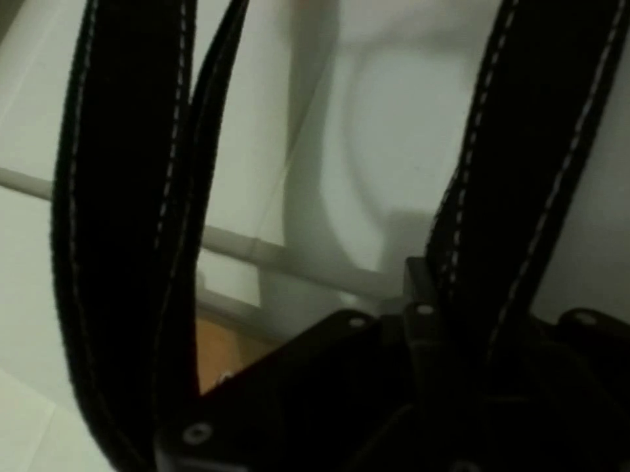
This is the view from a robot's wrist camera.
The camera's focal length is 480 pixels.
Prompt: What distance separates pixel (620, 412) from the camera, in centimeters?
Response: 7.9 cm

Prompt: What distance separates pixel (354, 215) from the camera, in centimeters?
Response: 22.4 cm

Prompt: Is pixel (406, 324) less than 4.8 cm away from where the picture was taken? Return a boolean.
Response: False

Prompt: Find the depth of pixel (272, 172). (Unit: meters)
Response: 0.249 m

